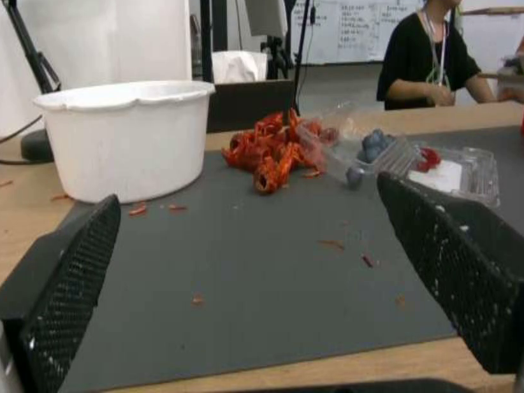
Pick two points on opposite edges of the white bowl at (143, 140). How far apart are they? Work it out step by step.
Real size ≈ 17.6 cm
Edge pixels: (53, 151), (205, 133)
Size in the image = √((205 - 53)² + (151 - 133)²) = 153 px
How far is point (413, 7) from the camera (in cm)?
262.0
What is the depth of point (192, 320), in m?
0.190
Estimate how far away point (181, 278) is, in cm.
22.7
